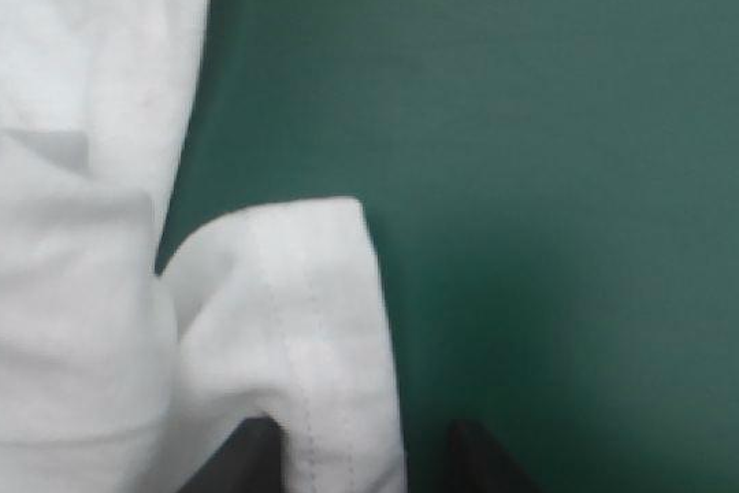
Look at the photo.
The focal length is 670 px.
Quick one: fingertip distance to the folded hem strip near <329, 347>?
2.5 centimetres
